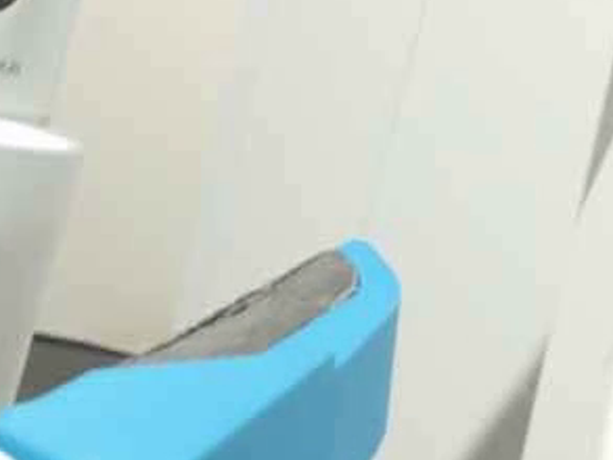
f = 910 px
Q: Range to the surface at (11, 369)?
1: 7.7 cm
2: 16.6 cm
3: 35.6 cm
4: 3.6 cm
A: 2: 16.6 cm
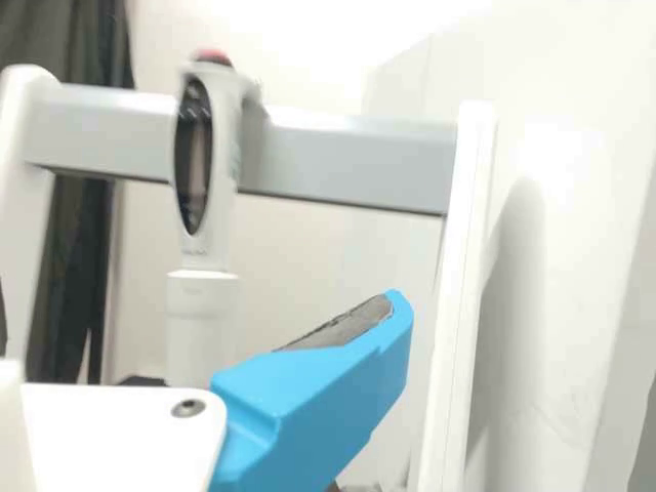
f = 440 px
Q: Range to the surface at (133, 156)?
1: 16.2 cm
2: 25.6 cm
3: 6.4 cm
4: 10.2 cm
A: 2: 25.6 cm
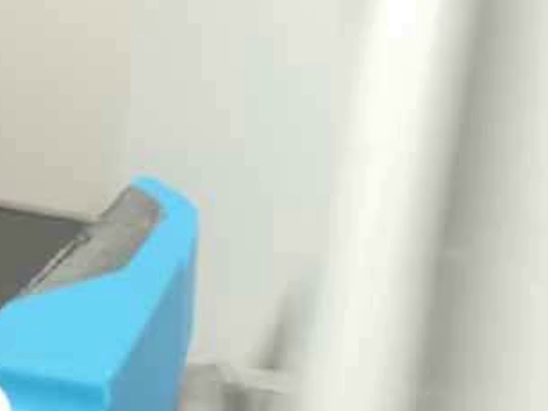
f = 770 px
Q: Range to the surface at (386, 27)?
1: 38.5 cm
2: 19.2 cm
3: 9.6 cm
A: 2: 19.2 cm
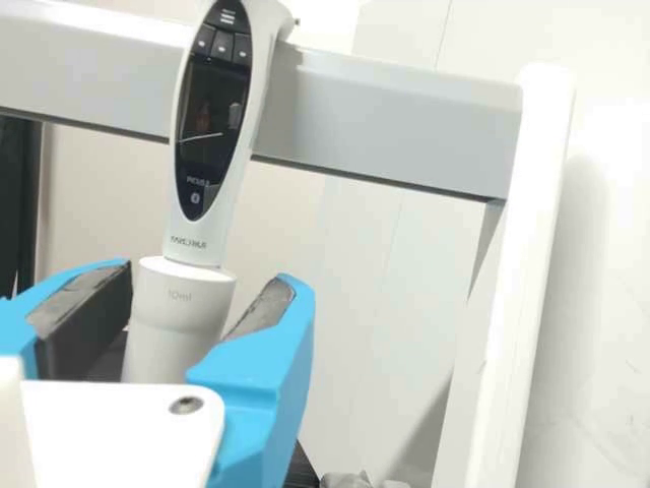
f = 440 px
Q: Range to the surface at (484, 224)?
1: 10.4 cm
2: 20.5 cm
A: 2: 20.5 cm
